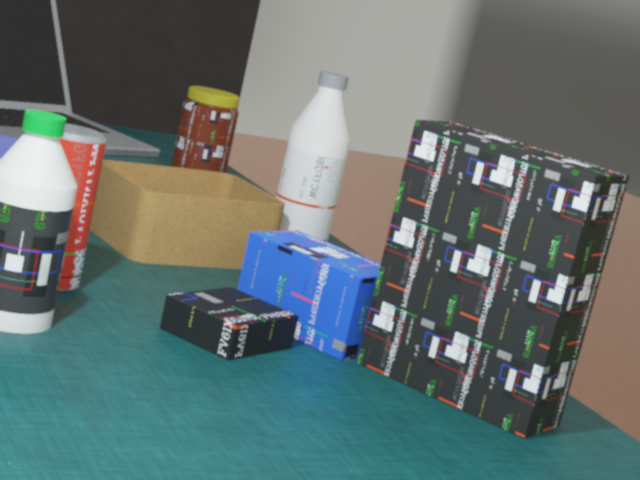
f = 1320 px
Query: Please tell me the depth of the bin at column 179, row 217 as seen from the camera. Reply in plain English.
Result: Around 1.25 m.
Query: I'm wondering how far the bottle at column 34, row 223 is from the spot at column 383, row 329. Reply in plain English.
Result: Looks like 0.29 m.
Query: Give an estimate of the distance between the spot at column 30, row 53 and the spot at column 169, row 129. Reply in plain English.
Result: Around 0.92 m, point to point.
